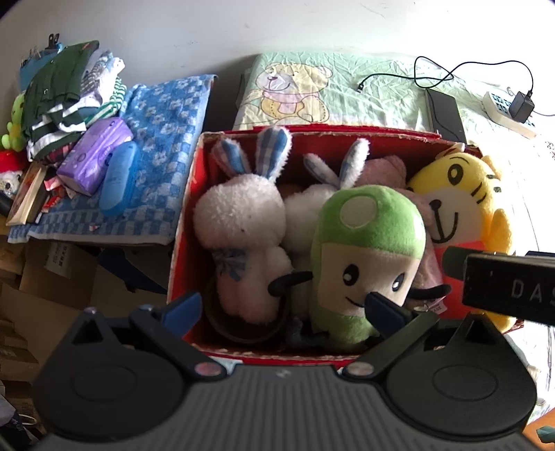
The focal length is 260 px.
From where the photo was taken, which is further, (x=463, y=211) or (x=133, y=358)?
(x=463, y=211)

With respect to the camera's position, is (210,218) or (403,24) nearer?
(210,218)

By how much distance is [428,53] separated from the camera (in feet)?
1.510

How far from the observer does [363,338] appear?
6.39 inches

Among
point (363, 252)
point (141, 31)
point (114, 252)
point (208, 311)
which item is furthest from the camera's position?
point (114, 252)

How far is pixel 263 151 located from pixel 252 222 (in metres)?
0.072

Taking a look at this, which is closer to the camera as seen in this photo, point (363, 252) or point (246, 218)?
point (363, 252)

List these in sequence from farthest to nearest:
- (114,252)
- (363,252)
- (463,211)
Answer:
(114,252) > (463,211) > (363,252)

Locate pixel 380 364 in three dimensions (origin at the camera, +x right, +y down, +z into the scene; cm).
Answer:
(2.6, 3.7, 6.1)

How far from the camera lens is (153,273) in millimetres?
802

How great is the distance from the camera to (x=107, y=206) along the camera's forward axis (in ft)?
1.106

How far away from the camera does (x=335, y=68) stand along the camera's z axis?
0.472 metres

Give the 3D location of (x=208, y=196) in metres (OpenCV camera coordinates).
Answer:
(-0.059, -0.026, 0.191)

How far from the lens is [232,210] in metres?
0.184

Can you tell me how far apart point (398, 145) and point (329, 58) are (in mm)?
409

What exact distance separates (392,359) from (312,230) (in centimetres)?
13.5

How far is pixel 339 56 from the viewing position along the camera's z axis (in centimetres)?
49.6

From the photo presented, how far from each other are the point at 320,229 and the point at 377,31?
569mm

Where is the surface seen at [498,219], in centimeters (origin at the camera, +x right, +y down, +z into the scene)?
(17.3, -1.0, 15.7)

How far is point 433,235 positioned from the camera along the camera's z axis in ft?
0.655

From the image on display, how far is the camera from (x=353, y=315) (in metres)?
0.157

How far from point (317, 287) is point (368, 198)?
0.065 m

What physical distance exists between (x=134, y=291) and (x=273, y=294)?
1.141 metres
